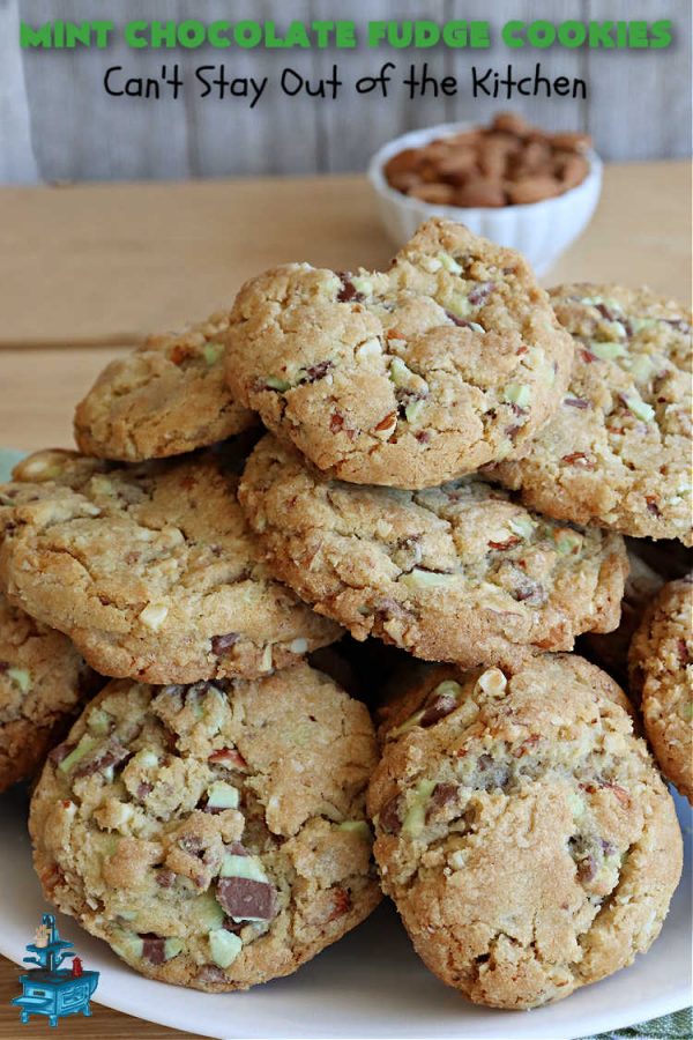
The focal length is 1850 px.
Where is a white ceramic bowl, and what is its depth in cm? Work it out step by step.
Position in the image: (489, 222)
Edge pixels: (371, 183), (586, 224)
Span in the image = √((586 − 371)² + (224 − 183)²) = 219 px
Actual span ≈ 8.5 cm
Distance from the camera = focal length × actual span ÷ span in the image = 1850 × 8.5 ÷ 219 = 71.8 cm
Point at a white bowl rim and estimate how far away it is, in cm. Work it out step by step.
Position in the image: (445, 206)
Edge pixels: (369, 164), (600, 180)
Span in the image = √((600 − 369)² + (180 − 164)²) = 232 px
Actual span ≈ 9.4 cm
Distance from the camera = focal length × actual span ÷ span in the image = 1850 × 9.4 ÷ 232 = 75.0 cm
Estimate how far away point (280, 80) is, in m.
0.86
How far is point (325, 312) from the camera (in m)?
0.44
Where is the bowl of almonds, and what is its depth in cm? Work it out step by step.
Position in the image: (491, 184)
Edge pixels: (369, 172), (597, 193)
Span in the image = √((597 − 369)² + (193 − 172)²) = 229 px
Actual span ≈ 9.0 cm
Distance from the camera = focal length × actual span ÷ span in the image = 1850 × 9.0 ÷ 229 = 72.7 cm
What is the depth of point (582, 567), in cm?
43.7
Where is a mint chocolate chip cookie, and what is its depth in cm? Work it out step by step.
Position in the image: (433, 563)
Edge pixels: (246, 511), (617, 611)
Span in the image = √((617 − 246)² + (611 − 511)²) = 384 px
Actual span ≈ 9.0 cm
Distance from the camera = focal length × actual span ÷ span in the image = 1850 × 9.0 ÷ 384 = 43.4 cm
